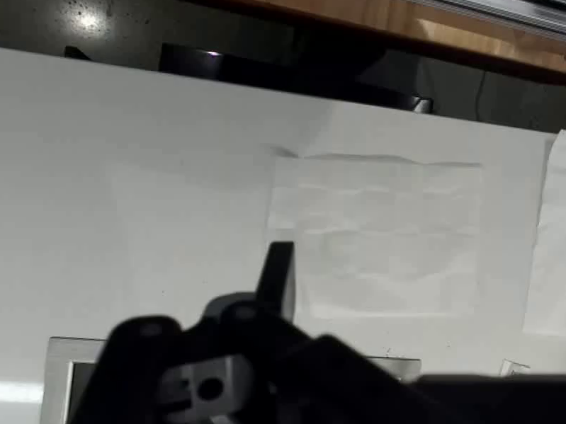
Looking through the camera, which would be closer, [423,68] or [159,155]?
[159,155]

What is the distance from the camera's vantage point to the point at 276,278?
13.2 cm

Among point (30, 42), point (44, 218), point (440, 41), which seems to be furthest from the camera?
point (30, 42)

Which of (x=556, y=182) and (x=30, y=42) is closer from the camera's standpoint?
(x=556, y=182)

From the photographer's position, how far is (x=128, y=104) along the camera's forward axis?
15.68 inches

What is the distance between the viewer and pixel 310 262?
0.416m

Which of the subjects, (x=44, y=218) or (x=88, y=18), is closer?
(x=44, y=218)

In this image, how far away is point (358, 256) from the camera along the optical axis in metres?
0.418

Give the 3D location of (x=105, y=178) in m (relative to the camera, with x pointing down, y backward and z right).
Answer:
(-0.025, -0.399, -0.130)

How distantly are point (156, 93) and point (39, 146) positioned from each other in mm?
91

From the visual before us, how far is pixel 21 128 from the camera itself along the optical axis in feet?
1.290

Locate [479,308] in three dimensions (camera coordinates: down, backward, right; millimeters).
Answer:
(82, -428, 168)

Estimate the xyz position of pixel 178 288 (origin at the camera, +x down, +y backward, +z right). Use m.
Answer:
(0.059, -0.410, -0.079)

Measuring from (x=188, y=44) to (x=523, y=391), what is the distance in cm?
129.6

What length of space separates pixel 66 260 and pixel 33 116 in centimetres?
10.7

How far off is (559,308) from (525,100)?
3.478 feet

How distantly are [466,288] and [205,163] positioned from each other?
237 millimetres

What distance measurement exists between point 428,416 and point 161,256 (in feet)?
1.148

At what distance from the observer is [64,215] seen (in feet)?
1.308

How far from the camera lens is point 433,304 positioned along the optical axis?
42.6 cm

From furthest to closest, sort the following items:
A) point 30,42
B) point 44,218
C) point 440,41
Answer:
point 30,42 > point 440,41 > point 44,218

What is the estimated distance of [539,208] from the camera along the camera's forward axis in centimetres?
42.6

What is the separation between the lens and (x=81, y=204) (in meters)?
0.399
